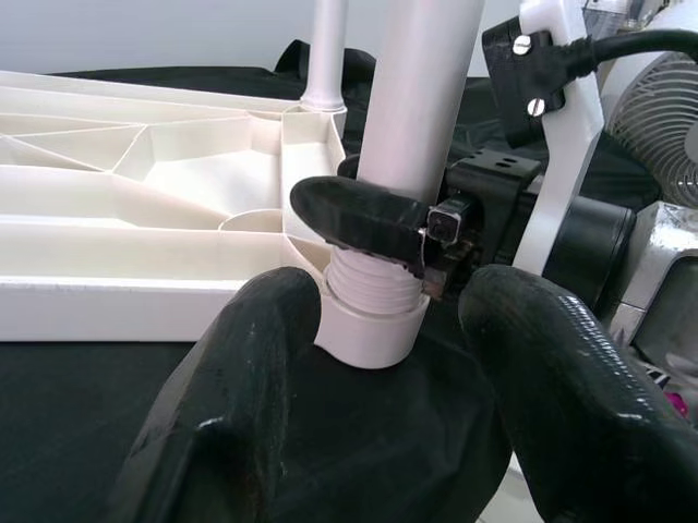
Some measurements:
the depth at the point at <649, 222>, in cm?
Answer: The depth is 14.0 cm.
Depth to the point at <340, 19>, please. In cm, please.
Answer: The depth is 40.9 cm.
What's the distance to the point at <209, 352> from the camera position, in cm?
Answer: The depth is 6.4 cm.
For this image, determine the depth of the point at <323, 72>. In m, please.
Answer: I'd estimate 0.423 m.
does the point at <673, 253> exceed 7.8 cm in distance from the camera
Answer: yes
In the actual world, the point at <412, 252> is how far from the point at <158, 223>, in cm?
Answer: 16.6 cm
